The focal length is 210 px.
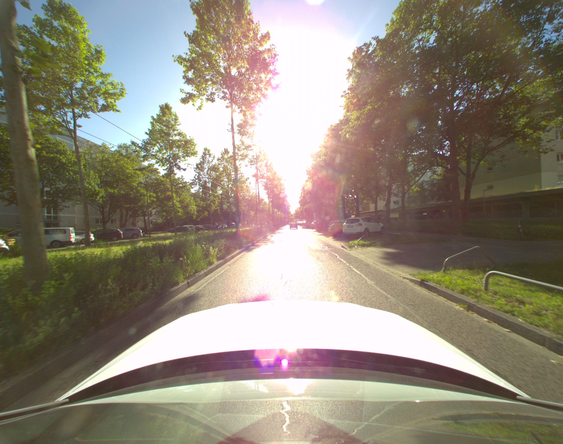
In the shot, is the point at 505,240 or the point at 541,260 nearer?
the point at 541,260

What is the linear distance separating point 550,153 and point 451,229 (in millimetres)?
25443

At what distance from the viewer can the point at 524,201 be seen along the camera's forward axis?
2580 cm

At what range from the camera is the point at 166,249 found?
6.91 metres

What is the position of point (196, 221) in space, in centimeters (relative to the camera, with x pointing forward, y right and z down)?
(7894, -3331, 29)

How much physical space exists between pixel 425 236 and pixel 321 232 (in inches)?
598

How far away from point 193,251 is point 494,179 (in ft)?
139

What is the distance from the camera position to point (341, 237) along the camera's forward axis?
17.9 meters

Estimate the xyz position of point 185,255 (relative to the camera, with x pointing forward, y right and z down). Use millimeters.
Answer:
(6643, -3158, 1078)

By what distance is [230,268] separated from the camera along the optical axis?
716cm

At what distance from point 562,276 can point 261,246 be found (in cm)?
1149

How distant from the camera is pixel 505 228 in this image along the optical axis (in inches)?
455

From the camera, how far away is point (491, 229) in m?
11.7

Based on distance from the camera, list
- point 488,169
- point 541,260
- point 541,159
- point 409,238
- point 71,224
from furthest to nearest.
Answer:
1. point 71,224
2. point 488,169
3. point 541,159
4. point 409,238
5. point 541,260

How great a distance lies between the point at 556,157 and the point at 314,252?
127ft

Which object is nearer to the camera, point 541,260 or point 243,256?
point 541,260

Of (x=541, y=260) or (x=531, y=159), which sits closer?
(x=541, y=260)

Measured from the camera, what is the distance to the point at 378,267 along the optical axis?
6930mm

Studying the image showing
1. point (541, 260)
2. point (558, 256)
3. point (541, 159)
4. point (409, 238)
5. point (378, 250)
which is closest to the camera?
point (541, 260)

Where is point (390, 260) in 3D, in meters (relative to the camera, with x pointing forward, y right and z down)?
(7.79, 3.88, 1.45)

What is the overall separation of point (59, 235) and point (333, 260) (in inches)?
1049

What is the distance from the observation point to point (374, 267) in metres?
6.94

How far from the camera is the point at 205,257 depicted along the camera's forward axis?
7392 millimetres
